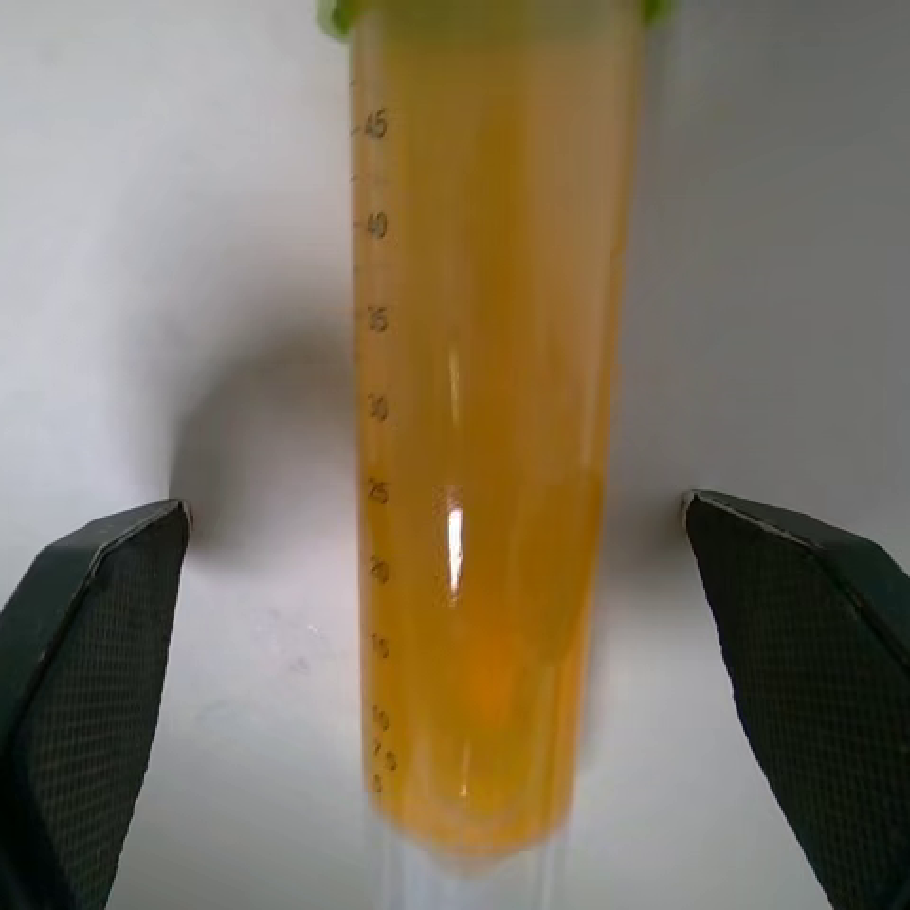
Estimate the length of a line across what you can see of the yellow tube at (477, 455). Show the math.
True size: about 2.9 cm
Edge pixels: (359, 455), (605, 455)
Apparent size = 605 - 359 = 246 px
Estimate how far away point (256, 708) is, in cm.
12.0
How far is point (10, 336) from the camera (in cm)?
10.3
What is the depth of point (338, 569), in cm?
11.3
